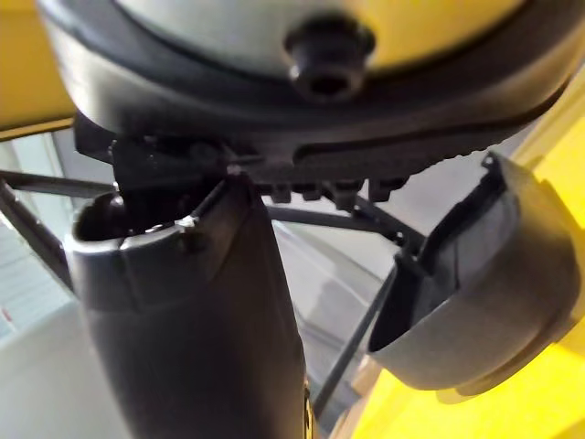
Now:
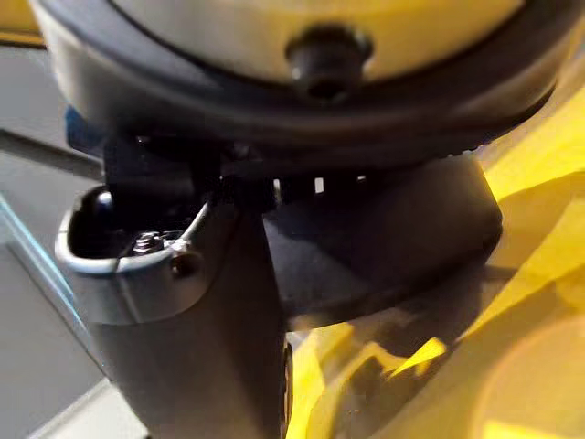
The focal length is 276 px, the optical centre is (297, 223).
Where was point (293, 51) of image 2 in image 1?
on the gripper
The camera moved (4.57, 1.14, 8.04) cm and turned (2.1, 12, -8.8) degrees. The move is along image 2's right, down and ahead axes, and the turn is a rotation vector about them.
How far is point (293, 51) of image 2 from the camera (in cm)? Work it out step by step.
Same point in image 1: it moves with the camera, so can't triangulate
Estimated depth ~ 4.4 cm
